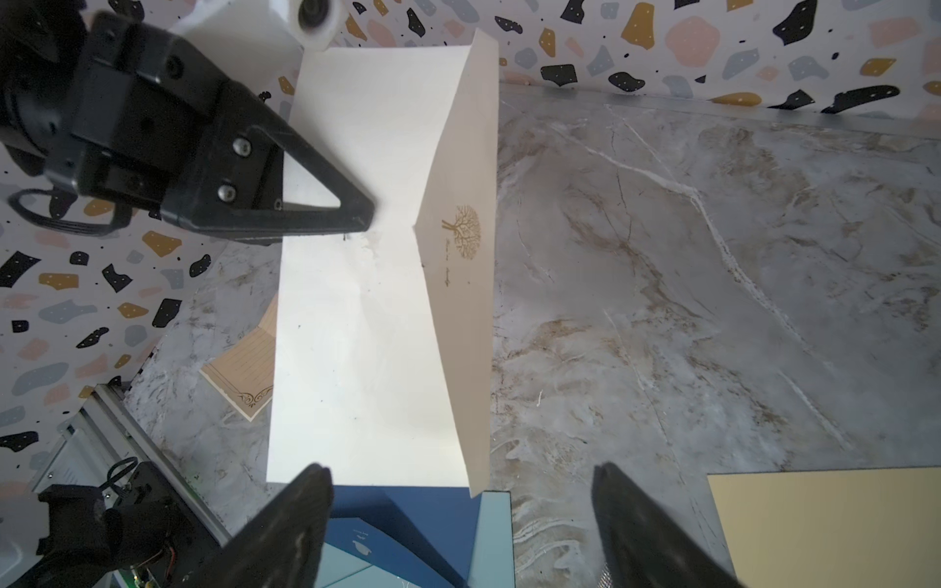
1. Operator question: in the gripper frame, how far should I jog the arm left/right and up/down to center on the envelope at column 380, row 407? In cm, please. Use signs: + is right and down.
-4.2, 3.3
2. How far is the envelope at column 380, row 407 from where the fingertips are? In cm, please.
8.1
